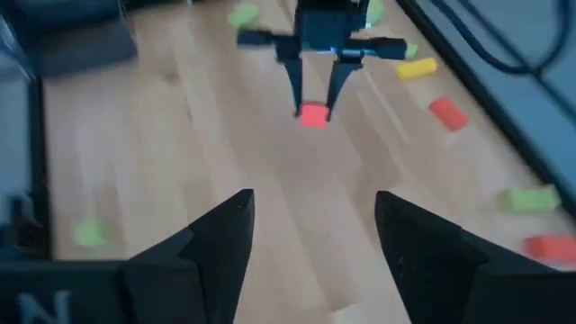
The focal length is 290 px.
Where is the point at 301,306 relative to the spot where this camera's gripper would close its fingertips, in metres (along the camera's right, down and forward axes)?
(0.009, 0.172, 0.275)

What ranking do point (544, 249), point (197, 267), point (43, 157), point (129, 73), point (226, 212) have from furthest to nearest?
point (129, 73) → point (43, 157) → point (544, 249) → point (226, 212) → point (197, 267)

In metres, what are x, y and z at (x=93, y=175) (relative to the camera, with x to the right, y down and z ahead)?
(-0.308, 0.023, 0.463)

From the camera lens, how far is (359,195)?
0.449 m

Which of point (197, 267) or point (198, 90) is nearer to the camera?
point (197, 267)

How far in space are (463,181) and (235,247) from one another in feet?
1.553

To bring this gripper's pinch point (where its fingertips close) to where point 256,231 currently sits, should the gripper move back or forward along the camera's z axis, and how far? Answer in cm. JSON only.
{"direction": "forward", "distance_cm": 31.7}

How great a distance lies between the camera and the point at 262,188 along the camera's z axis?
0.454m

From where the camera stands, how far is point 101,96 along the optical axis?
52.6 centimetres

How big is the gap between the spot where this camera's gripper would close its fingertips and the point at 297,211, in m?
0.334

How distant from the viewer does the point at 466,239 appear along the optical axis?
6.9 centimetres

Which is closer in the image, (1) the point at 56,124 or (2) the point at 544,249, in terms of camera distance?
(2) the point at 544,249

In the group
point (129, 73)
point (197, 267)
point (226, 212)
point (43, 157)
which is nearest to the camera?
point (197, 267)

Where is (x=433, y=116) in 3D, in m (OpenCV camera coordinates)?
(0.256, -0.079, 0.509)

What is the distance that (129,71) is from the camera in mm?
550

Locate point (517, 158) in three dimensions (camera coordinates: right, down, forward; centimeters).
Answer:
(37.6, -0.4, 47.3)

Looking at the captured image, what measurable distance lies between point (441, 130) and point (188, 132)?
430mm

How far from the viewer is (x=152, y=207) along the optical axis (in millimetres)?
441

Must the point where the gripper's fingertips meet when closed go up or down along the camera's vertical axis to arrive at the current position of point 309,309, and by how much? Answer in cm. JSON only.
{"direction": "down", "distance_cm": 17.5}

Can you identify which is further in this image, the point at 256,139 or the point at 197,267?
the point at 256,139

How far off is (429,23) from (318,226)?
0.473 m

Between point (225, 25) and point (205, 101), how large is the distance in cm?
19.0

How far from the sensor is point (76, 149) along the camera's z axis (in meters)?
0.482

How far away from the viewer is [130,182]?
1.504 feet

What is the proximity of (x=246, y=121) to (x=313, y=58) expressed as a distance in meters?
0.188

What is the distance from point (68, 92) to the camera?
53.0 cm

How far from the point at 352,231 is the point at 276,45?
0.898 feet
